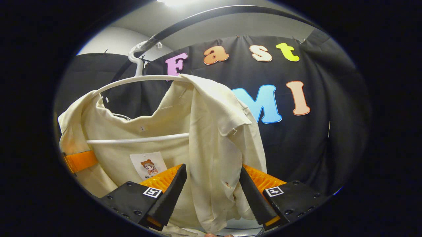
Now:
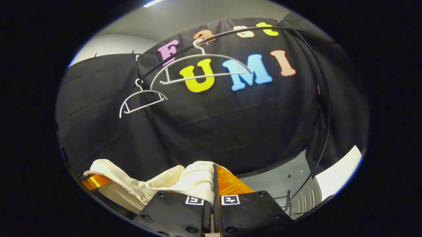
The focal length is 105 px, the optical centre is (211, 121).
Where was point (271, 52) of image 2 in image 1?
[287, 83]
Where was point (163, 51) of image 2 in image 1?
[170, 64]
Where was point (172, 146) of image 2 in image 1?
hidden
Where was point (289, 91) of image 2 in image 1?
[297, 133]
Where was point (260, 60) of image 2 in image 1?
[272, 93]
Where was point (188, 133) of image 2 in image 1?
hidden
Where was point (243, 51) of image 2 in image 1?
[255, 78]
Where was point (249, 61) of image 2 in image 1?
[260, 93]
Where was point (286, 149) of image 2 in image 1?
hidden
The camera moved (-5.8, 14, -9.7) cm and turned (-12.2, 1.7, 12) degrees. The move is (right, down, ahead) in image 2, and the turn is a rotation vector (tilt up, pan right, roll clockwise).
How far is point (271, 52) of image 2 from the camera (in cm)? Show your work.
Match in image 1: (287, 83)
Lens distortion: too large to triangulate
Depth by eye ≈ 63.0 cm
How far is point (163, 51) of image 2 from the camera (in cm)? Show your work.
Match in image 1: (170, 64)
Lens distortion: too large to triangulate
Depth by eye ≈ 80.0 cm
